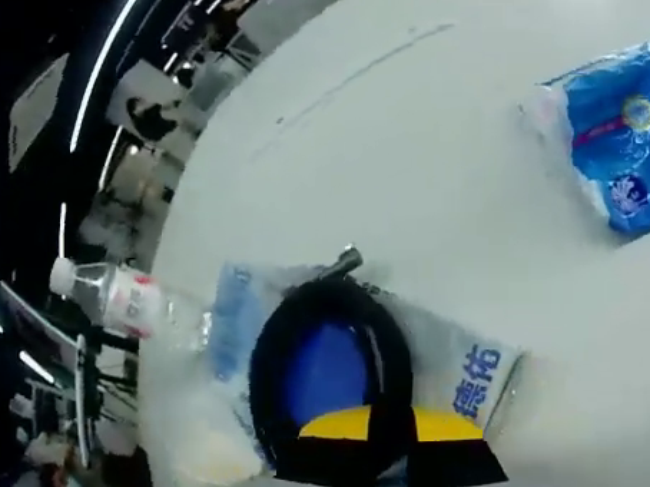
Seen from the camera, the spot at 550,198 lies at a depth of 11 cm.
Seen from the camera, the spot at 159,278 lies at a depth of 57 cm.
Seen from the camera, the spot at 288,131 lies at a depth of 34 cm.
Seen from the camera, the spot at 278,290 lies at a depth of 20 cm.
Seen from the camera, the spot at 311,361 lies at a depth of 15 cm.
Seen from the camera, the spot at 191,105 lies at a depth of 262 cm.
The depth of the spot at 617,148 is 8 cm.
